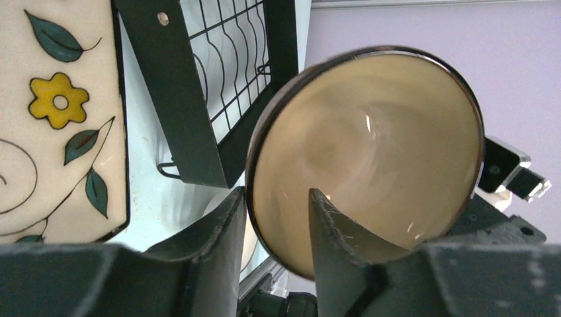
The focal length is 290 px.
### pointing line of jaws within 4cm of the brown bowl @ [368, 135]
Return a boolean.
False

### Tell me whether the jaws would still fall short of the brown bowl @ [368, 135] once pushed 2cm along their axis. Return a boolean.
True

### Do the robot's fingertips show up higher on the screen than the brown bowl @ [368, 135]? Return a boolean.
False

